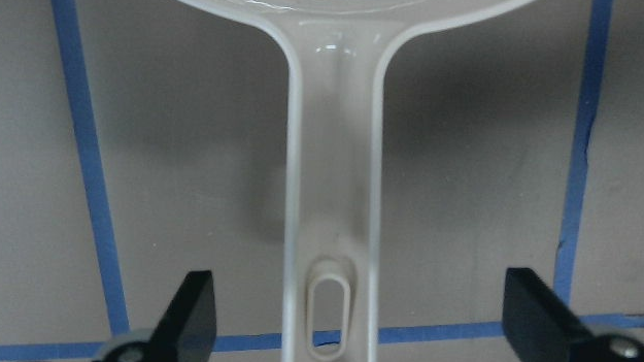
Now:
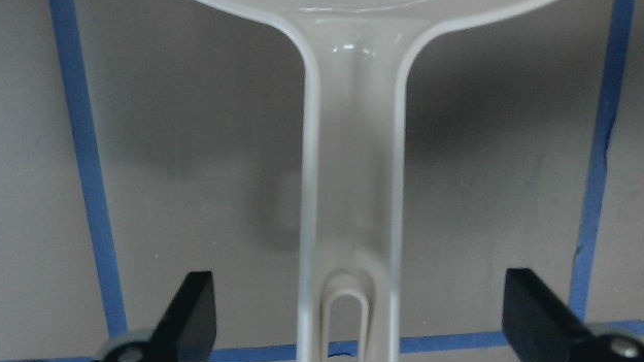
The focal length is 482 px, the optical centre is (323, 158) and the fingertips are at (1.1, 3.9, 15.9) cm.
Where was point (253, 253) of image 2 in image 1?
[246, 242]
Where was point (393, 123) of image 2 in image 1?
[371, 118]
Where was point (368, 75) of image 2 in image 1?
[349, 74]
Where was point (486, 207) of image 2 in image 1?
[471, 202]
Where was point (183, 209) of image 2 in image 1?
[180, 200]
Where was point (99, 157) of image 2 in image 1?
[99, 149]
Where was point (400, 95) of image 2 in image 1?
[377, 92]
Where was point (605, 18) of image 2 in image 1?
[583, 20]
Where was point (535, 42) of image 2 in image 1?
[515, 43]
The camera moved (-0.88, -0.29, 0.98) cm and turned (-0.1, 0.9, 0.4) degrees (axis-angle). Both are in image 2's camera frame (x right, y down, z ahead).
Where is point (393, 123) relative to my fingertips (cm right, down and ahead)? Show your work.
In image 1: (371, 118)
Lens distortion: small
With the camera's turn undone = (371, 118) rotated by (0.1, -0.9, -0.4) degrees = (363, 117)
Shift in x = 363 - 393 = -30 px
Pixels from centre = 363 - 323 = 40 px
Depth = (focal length * move right - pixels from centre * move ahead) / shift = (482 * (-0.88) - 40 * 0.98) / (-30) = (-424.16 - 39.2) / (-30) = -463.36 / (-30) = 15.4 cm
Right of the camera = (x - centre x) * depth / focal length = (393 - 323) * 15.4 / 482 = 2.2 cm
Down from the camera = (y - centre y) * depth / focal length = (123 - 158) * 15.4 / 482 = -1.1 cm
Offset = (right, down, depth) - fingertips = (2.2, -1.1, 15.4) - (1.1, 3.9, 15.9) = (1.1, -5.0, -0.5) cm
Between the fingers? no
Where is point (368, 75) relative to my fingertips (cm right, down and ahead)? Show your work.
In image 1: (349, 74)
Lens distortion: small
With the camera's turn undone = (349, 74) rotated by (0.1, -0.9, -0.4) degrees = (341, 73)
Shift in x = 341 - 368 = -27 px
Pixels from centre = 341 - 323 = 18 px
Depth = (focal length * move right - pixels from centre * move ahead) / shift = (482 * (-0.88) - 18 * 0.98) / (-27) = (-424.16 - 17.64) / (-27) = -441.8 / (-27) = 16.4 cm
Right of the camera = (x - centre x) * depth / focal length = (368 - 323) * 16.4 / 482 = 1.5 cm
Down from the camera = (y - centre y) * depth / focal length = (75 - 158) * 16.4 / 482 = -2.8 cm
Offset = (right, down, depth) - fingertips = (1.5, -2.8, 16.4) - (1.1, 3.9, 15.9) = (0.4, -6.7, 0.5) cm
Between the fingers? no
